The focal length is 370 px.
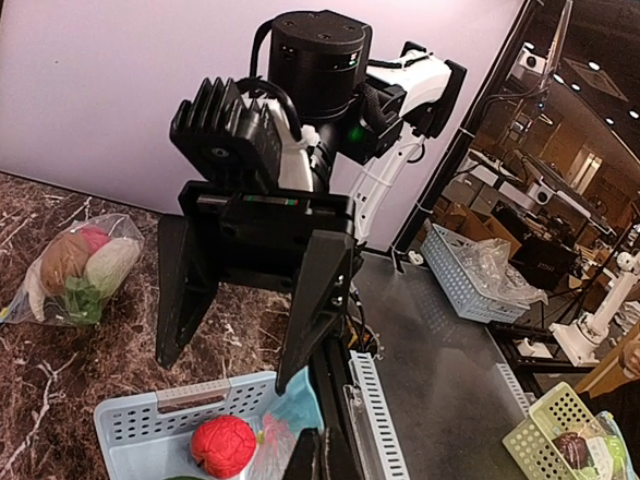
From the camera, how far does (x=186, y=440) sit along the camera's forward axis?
14.07 inches

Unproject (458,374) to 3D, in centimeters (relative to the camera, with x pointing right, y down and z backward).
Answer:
(26.4, 25.4, -64.7)

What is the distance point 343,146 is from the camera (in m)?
0.293

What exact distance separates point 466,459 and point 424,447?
0.265 feet

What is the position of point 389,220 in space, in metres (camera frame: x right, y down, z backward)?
(0.165, -0.045, -0.877)

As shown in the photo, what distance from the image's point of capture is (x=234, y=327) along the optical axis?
53.3cm

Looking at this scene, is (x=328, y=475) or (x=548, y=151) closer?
(x=328, y=475)

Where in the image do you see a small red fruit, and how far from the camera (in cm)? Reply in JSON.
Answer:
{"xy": [225, 443], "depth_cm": 31.7}

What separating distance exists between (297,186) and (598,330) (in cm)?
102.2

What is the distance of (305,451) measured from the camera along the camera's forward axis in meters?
0.077

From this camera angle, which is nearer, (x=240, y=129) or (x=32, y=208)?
(x=240, y=129)

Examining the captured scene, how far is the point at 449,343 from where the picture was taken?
0.723 metres

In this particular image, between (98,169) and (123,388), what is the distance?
0.488 metres

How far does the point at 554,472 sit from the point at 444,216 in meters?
3.201

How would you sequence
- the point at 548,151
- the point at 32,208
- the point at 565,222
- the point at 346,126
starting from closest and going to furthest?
the point at 346,126 < the point at 32,208 < the point at 565,222 < the point at 548,151

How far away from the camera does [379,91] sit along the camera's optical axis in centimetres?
30.1

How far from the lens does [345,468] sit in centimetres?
6.9

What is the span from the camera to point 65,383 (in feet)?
1.113
